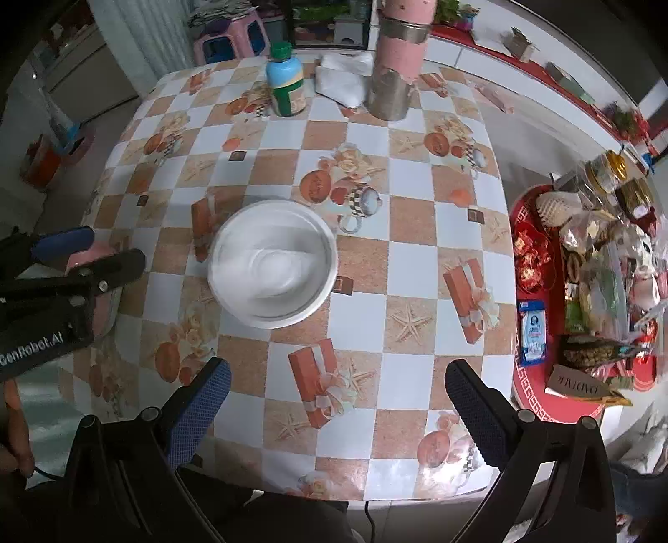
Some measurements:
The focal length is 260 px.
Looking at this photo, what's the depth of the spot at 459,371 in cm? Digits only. 9.4
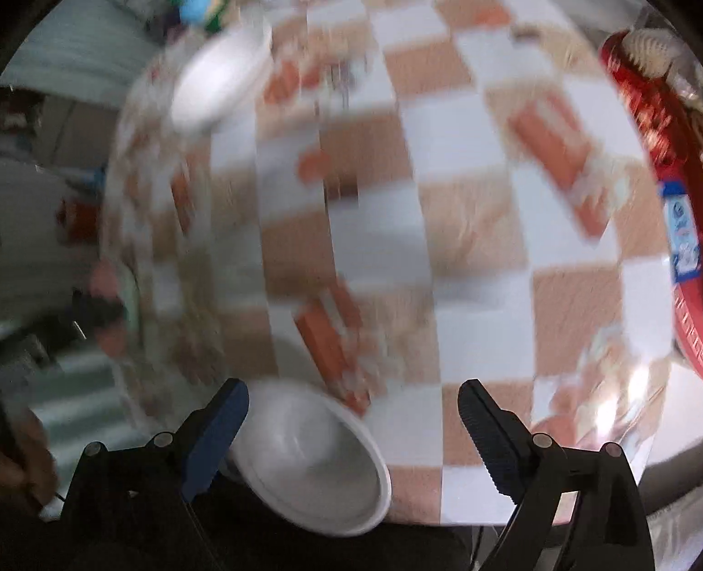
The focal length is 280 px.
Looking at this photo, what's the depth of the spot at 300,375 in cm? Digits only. 20.1
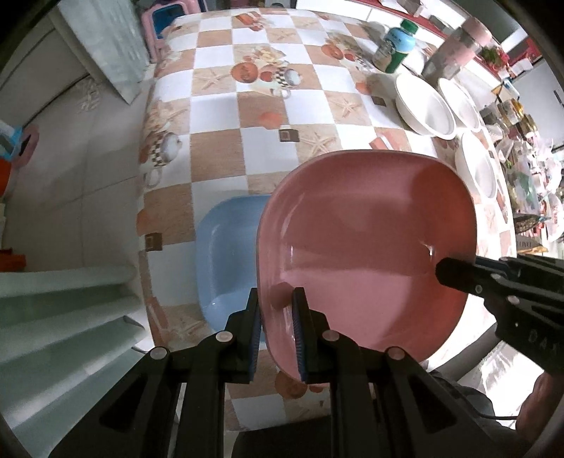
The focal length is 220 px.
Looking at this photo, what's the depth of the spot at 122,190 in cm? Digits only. 72.1
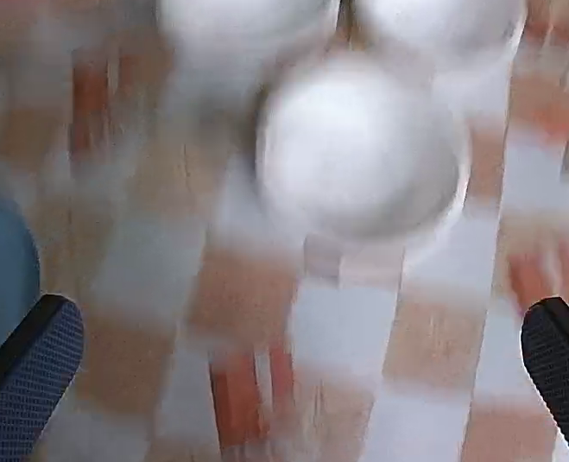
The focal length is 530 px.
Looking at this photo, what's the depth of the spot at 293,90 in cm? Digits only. 31.3
